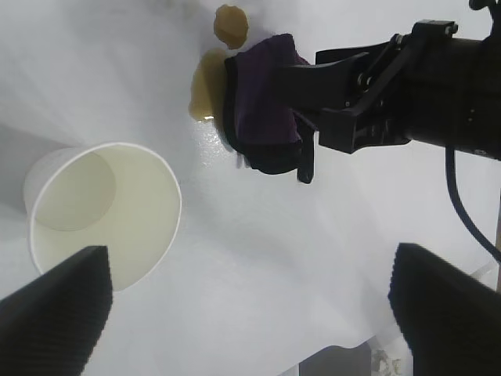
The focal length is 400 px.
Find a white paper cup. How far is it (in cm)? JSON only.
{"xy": [112, 195], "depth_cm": 25.1}
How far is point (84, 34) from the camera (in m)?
0.23
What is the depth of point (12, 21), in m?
0.21
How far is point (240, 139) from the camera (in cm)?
29.2
